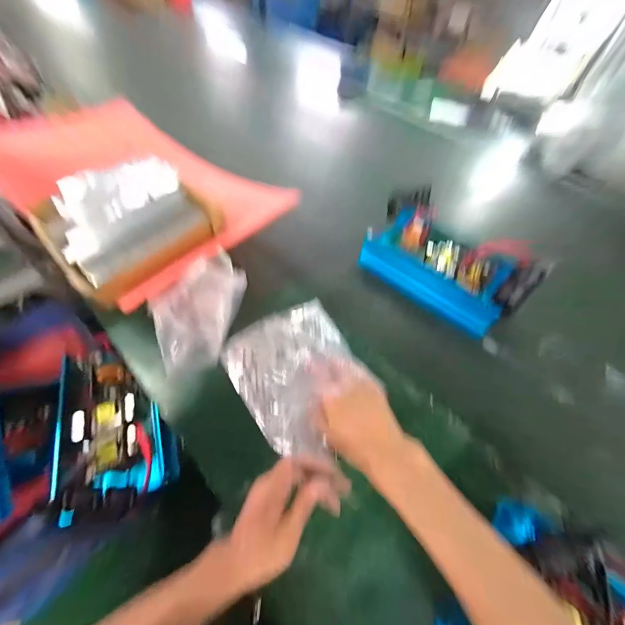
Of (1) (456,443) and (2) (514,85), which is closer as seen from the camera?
(1) (456,443)

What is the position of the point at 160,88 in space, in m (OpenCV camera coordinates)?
(-1.083, -1.590, 2.070)

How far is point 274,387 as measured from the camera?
40.2 centimetres

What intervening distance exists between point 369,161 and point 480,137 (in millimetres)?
472

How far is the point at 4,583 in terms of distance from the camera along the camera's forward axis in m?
0.466

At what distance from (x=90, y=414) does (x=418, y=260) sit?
0.630 m

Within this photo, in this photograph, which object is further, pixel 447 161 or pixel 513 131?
pixel 447 161

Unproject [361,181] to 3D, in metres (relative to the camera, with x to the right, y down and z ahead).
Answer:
(0.239, -0.637, 1.422)

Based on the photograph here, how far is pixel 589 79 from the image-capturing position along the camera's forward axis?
783mm

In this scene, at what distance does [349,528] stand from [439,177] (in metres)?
1.273

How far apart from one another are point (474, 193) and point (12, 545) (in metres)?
1.513

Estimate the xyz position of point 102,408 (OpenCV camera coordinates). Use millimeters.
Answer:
(-349, 160, 484)

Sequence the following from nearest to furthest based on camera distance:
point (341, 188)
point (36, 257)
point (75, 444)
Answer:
1. point (75, 444)
2. point (36, 257)
3. point (341, 188)

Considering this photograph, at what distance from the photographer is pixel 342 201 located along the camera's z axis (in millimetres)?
1517

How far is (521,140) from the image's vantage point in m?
0.919

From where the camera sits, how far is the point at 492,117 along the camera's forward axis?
952 mm

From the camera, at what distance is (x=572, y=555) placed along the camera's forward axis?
25.8 centimetres

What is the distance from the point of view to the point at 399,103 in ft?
3.713

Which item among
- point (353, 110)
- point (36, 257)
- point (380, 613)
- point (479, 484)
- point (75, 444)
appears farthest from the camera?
point (353, 110)

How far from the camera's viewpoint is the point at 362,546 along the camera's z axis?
1.082ft

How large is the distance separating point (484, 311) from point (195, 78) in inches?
98.29

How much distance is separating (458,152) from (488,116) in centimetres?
14.4
